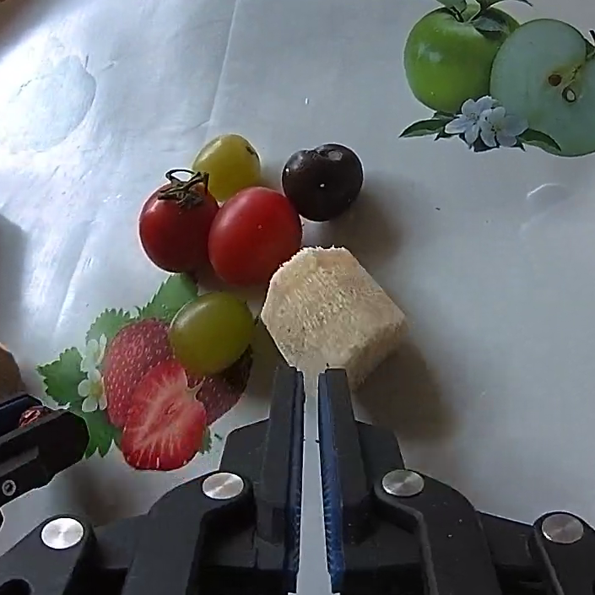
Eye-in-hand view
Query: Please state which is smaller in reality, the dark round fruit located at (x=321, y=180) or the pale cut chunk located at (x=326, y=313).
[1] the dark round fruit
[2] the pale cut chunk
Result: 1
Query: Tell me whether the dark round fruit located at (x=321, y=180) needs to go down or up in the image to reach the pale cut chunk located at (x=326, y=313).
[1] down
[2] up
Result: 1
